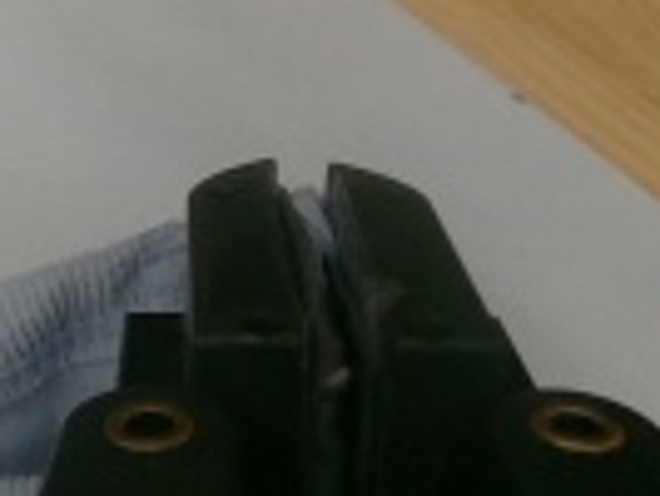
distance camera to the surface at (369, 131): 27.0 cm
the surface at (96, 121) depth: 26.4 cm
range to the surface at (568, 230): 26.4 cm
